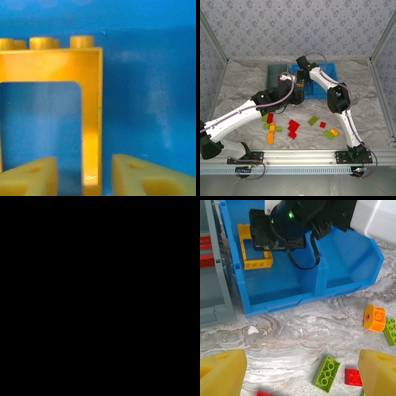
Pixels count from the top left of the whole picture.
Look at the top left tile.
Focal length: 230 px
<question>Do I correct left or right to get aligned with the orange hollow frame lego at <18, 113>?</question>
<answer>left</answer>
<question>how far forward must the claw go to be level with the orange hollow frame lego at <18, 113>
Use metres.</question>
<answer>0.041 m</answer>
